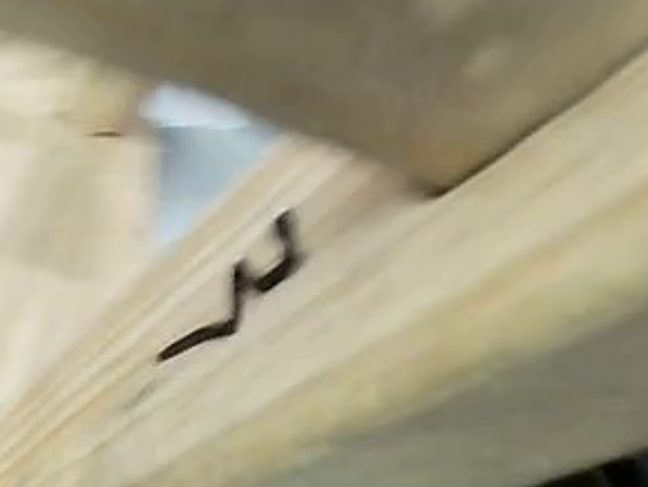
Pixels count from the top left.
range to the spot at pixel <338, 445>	2.3 in.
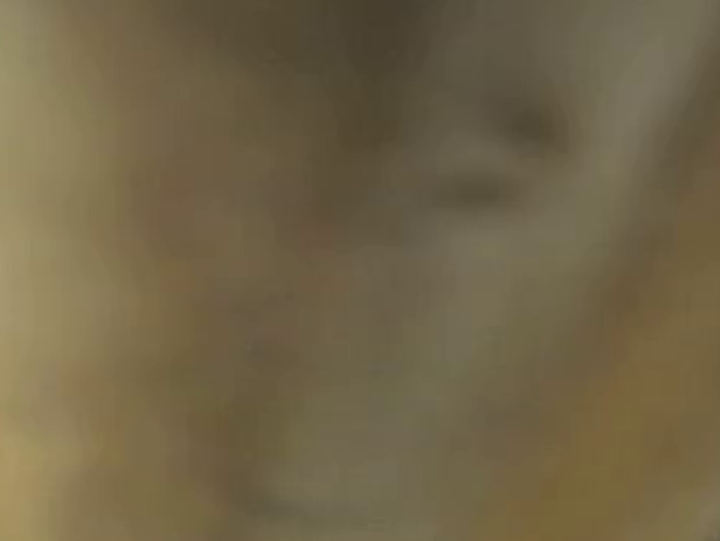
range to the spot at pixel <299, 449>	3.5 in.
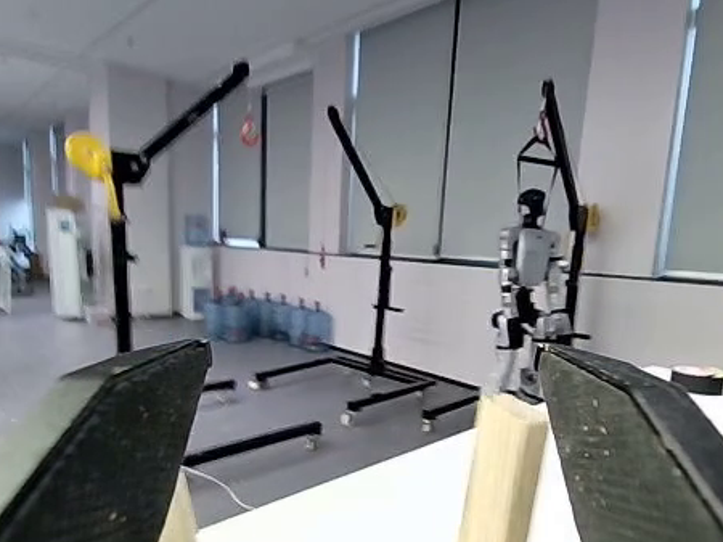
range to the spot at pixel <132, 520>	2.7 in.
